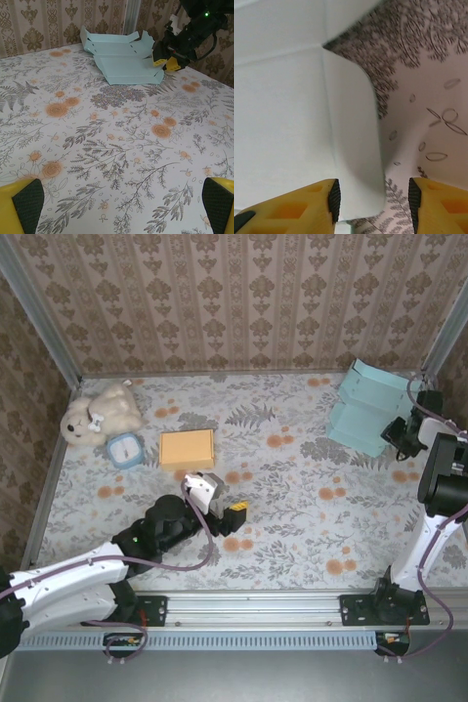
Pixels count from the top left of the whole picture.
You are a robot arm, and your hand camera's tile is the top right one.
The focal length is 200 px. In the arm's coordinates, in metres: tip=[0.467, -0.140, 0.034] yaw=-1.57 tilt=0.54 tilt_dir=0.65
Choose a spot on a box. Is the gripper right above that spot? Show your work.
Box: pixel (269, 117)
Where the gripper would land: (384, 176)
Error right in the image ≈ -0.078 m
Error up in the image ≈ 0.033 m
Image right, in the arm's axes = (cos(yaw), sin(yaw)) = (cos(-1.57), sin(-1.57)) = (0.001, -1.000)
Image up, in the arm's axes = (-sin(yaw), cos(yaw)) = (1.000, 0.001)
Move = error right × image right + error up × image up = -0.078 × (0.001, -1.000) + 0.033 × (1.000, 0.001) = (0.033, 0.078) m
New position = tip + move = (0.467, -0.140) + (0.033, 0.078) = (0.500, -0.062) m
Length of the move = √(0.033² + 0.078²) = 0.085 m
Lined up (within 0.02 m)? 0.085 ≥ 0.02, so no
